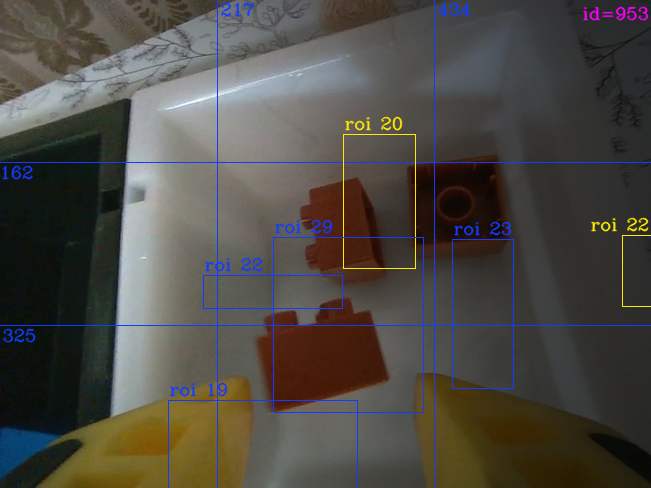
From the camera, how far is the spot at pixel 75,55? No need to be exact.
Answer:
around 27 cm
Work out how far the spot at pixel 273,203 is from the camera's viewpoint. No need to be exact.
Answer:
around 17 cm
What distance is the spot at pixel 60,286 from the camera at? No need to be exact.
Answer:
around 21 cm
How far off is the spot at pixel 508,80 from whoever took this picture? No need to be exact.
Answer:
around 12 cm
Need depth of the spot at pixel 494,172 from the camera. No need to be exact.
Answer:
around 14 cm
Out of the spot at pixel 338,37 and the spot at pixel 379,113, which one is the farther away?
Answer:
the spot at pixel 379,113
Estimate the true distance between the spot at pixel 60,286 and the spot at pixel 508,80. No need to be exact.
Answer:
around 22 cm
